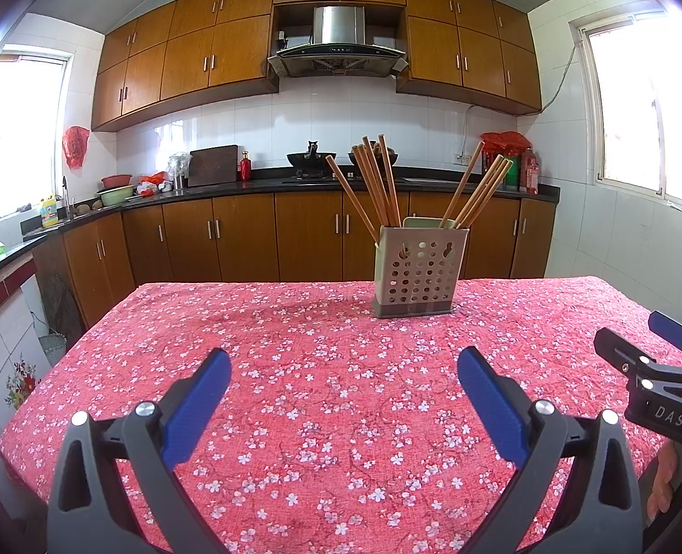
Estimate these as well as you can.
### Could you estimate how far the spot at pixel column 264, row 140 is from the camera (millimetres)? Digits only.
1846

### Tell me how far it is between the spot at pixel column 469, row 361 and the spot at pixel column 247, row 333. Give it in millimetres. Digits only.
328

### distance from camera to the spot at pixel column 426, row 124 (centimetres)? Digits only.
183.1

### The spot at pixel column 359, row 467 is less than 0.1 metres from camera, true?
no

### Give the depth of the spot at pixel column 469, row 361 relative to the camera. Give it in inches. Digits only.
4.0

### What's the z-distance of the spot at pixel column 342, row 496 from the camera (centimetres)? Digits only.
16.1

